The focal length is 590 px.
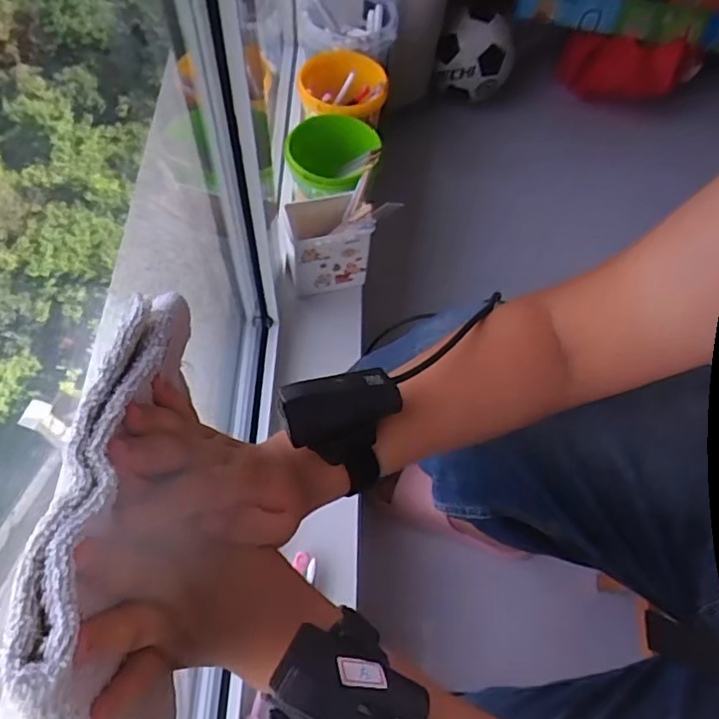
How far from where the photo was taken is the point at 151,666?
0.270 meters

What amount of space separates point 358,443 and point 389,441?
0.027m

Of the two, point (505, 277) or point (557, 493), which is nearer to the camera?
point (557, 493)

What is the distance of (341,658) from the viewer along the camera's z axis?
0.890 ft

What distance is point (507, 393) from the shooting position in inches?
15.88

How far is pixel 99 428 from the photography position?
0.741 ft

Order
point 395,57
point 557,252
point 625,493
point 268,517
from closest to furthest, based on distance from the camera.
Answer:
point 268,517
point 625,493
point 395,57
point 557,252

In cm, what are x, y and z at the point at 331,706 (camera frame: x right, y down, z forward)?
(-1.2, 15.0, 25.7)

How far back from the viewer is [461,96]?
1.311 metres

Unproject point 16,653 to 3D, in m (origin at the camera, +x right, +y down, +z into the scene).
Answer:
(-0.100, 0.086, 0.174)

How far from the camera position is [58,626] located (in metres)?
0.181

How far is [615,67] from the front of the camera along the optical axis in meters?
1.368

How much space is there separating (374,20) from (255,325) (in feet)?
2.086

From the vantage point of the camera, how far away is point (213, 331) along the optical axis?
0.807m

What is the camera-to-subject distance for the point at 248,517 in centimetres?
29.6

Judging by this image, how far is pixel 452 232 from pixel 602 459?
1157mm

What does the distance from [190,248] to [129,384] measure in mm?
618

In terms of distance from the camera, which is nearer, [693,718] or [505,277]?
[693,718]

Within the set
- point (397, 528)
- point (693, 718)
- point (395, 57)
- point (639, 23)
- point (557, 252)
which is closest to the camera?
point (693, 718)

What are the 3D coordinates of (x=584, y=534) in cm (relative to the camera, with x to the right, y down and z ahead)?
(18.4, 14.3, 48.6)

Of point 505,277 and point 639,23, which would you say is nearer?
point 639,23

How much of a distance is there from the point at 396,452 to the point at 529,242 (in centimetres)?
134.6

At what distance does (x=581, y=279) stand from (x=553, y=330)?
0.135ft
